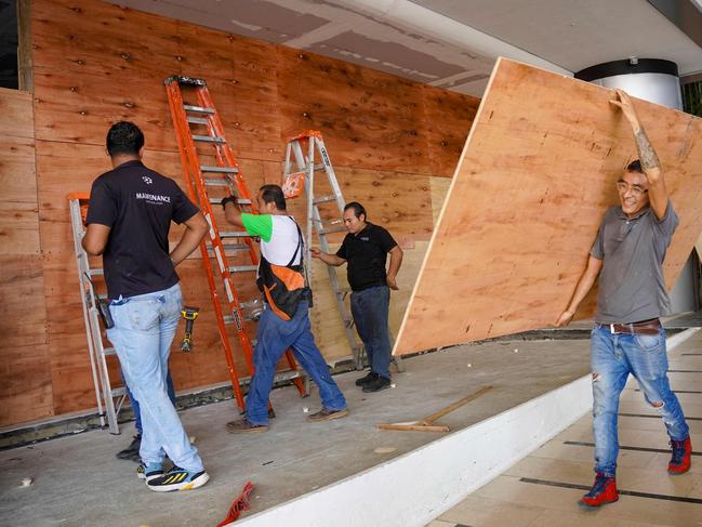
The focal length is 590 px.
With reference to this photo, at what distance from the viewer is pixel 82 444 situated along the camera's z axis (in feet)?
11.1

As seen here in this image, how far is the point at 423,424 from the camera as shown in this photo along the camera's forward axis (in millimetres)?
3100

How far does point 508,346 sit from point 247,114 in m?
3.52

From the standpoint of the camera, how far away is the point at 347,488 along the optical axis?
2242mm

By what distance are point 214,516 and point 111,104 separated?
3.02 meters

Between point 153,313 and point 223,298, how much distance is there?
6.78 ft

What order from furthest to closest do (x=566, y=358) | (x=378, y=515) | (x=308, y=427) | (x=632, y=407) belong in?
1. (x=566, y=358)
2. (x=632, y=407)
3. (x=308, y=427)
4. (x=378, y=515)

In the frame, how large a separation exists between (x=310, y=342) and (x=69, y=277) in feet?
5.41

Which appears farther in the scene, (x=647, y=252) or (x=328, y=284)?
(x=328, y=284)

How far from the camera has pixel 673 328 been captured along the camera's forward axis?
6035mm

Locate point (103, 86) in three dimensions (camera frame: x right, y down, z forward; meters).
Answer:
(-1.69, -1.21, 4.06)

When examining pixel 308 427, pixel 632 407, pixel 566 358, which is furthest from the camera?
pixel 566 358

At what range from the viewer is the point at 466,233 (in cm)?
212

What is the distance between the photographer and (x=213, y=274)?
434 centimetres

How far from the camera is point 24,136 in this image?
12.1 ft

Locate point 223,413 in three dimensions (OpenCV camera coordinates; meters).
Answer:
(-0.84, 0.99, 3.90)

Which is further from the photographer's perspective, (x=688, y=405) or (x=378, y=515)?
(x=688, y=405)

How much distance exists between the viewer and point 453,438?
2.77m

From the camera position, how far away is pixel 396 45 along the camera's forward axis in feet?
17.7

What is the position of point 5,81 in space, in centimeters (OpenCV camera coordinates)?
(-218, -115, 376)

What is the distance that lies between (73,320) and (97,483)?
4.72 feet

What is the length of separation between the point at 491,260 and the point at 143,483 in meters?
1.81

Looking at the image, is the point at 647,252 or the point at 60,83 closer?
the point at 647,252
